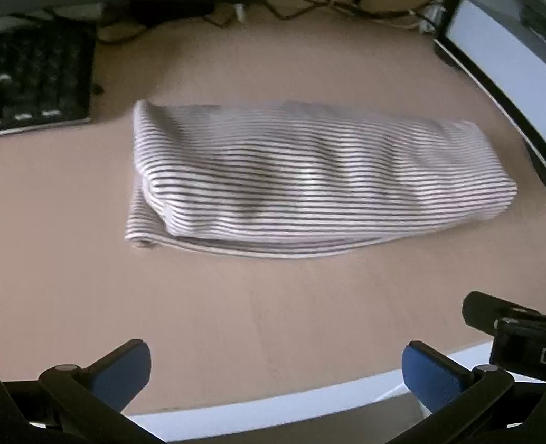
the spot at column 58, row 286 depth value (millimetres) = 225
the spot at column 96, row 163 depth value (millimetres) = 293
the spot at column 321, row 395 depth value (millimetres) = 205
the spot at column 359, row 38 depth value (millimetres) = 542
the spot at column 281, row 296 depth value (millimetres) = 241
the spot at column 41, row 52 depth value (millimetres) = 316
